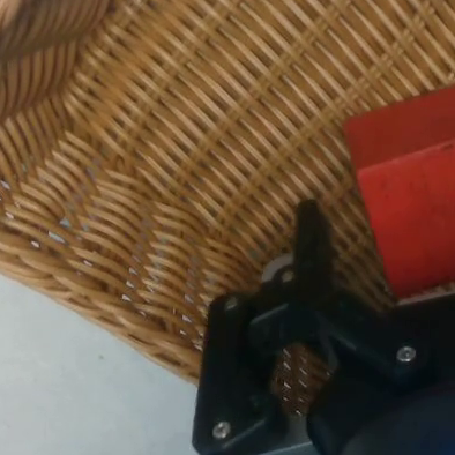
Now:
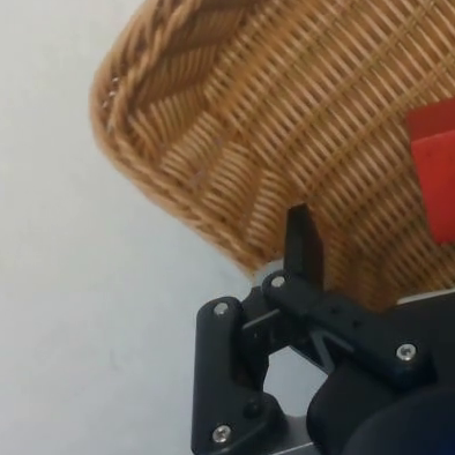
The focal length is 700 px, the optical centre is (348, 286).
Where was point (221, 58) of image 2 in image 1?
[84, 58]
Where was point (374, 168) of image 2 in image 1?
[305, 192]
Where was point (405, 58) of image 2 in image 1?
[338, 49]
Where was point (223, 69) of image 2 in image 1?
[88, 73]
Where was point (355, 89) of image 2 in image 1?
[273, 92]
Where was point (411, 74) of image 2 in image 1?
[347, 70]
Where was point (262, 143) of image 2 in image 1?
[153, 169]
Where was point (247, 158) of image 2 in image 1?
[134, 191]
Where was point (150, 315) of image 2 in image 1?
[26, 388]
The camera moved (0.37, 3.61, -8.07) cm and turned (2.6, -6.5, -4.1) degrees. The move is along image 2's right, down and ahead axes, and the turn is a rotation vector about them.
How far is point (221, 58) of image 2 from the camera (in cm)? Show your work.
In image 1: (84, 58)
Lens distortion: small
Corrected for the turn = (84, 58) rotated by (-2.6, 6.5, 4.1) degrees = (189, 85)
Disparity in x = 189 - 221 = -32 px
Pixels from centre = 189 - 348 = -159 px
Depth = (focal length × move right - pixels from centre × move ahead) / disparity = (700 × 0.37 - (-159) × (-8.07)) / (-32) = (259 - 1283.13) / (-32) = -1024.13 / (-32) = 32.0 cm
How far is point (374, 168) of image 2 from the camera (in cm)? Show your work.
In image 1: (305, 192)
Lens distortion: small
Corrected for the turn = (305, 192) rotated by (-2.6, 6.5, 4.1) degrees = (390, 224)
Disparity in y = 224 - 168 = 56 px
Pixels from centre = 224 - 286 = -62 px
Depth = (focal length × move down - pixels from centre × move ahead) / disparity = (700 × 3.61 - (-62) × (-8.07)) / 56 = (2527 - 500.34) / 56 = 2026.66 / 56 = 36.2 cm
